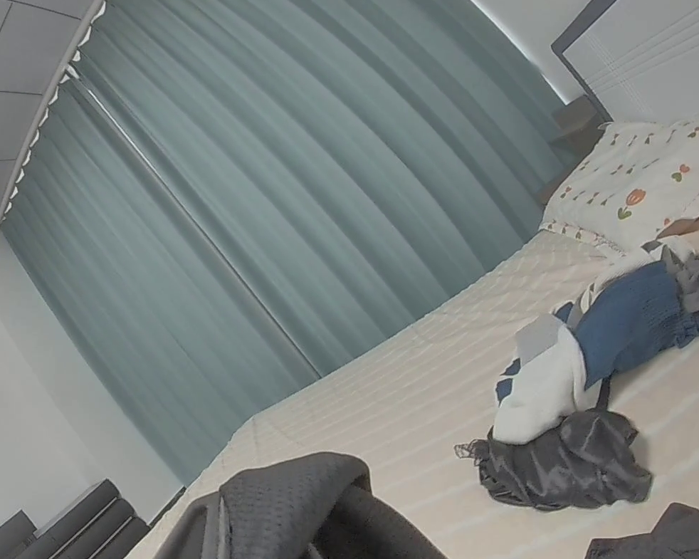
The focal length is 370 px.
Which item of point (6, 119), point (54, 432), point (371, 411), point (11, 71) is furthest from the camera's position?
point (54, 432)

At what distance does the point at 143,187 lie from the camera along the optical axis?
1924mm

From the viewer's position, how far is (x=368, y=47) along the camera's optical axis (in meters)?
1.568

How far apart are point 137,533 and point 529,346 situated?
2.721 meters

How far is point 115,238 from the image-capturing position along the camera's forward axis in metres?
2.053

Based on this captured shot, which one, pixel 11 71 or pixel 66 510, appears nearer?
pixel 11 71

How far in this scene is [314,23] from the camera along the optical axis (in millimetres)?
1568

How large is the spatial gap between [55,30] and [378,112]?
1.992m

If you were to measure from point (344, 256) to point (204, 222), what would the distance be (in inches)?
31.04

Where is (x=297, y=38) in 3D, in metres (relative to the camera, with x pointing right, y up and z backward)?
(-0.175, 1.142, -1.595)

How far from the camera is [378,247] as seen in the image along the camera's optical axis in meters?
1.786

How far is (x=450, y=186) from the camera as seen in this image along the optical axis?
65.56 inches

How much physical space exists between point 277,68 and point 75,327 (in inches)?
94.06

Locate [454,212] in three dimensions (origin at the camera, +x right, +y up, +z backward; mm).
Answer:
(471, 293, -1689)

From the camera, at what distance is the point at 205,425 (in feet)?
7.492

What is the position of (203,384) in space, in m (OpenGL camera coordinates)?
(-0.916, -0.683, -2.198)

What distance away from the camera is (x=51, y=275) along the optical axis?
2.261 metres

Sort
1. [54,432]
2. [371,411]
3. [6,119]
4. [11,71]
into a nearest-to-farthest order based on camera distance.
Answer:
1. [371,411]
2. [11,71]
3. [6,119]
4. [54,432]

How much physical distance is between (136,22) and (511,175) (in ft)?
7.012

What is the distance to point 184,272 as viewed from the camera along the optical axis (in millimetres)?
2017

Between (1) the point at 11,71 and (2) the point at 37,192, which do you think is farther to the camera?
(2) the point at 37,192

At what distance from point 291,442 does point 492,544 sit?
85.1 centimetres

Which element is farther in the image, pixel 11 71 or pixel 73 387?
pixel 73 387
